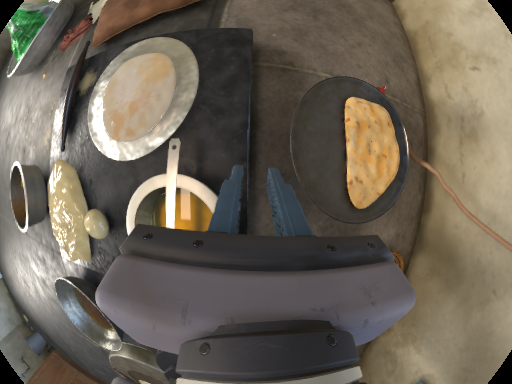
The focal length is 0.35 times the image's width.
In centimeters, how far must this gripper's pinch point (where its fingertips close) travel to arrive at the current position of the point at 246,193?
13.2

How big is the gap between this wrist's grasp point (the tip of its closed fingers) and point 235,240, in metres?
0.138

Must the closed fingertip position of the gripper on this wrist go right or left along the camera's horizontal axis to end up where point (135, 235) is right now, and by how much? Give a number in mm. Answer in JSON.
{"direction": "left", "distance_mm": 54}

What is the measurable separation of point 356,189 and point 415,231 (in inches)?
16.98

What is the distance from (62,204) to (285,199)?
548 mm

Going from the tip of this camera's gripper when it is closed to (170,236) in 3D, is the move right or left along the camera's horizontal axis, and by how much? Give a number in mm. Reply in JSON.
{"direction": "left", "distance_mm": 37}

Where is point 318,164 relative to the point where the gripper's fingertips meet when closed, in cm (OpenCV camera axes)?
(10.2, -2.6, 7.2)

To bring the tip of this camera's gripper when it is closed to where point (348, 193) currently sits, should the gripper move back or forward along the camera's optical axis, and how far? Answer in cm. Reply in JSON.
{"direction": "forward", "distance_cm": 8.1}

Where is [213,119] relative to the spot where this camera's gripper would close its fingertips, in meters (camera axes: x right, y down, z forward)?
(-0.079, -0.118, 0.109)

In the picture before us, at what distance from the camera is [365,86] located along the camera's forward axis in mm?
261

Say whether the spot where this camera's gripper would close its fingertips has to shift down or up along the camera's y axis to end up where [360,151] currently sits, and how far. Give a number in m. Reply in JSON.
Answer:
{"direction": "up", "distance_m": 0.051}

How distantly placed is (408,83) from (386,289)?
699 millimetres

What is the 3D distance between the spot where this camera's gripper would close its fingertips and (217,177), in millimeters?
141

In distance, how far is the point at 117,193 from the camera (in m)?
0.320

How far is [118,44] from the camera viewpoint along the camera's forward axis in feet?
1.026

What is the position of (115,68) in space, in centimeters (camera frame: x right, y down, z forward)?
(-35.1, -30.8, 27.9)

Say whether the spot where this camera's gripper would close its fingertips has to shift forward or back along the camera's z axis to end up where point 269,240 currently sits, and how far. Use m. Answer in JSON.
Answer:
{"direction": "back", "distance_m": 0.130}

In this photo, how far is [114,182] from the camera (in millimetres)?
317

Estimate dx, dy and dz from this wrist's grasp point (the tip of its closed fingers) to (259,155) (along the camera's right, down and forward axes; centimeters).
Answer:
(0.8, -6.0, 17.7)

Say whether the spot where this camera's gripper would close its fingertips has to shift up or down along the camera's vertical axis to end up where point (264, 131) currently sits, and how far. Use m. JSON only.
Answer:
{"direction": "up", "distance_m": 0.113}
